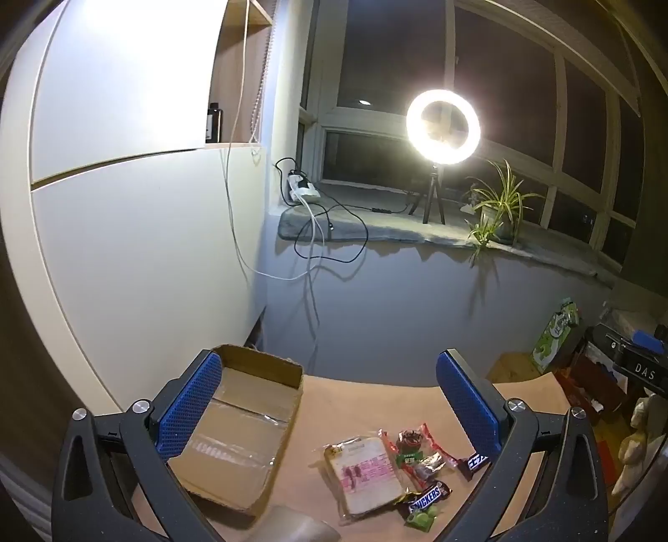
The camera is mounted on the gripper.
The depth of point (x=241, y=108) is 57.0 centimeters.
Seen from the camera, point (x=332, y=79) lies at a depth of 111.4 centimeters.
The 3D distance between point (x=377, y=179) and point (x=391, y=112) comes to 41.9 centimeters.
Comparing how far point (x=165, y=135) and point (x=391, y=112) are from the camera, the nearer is point (x=165, y=135).
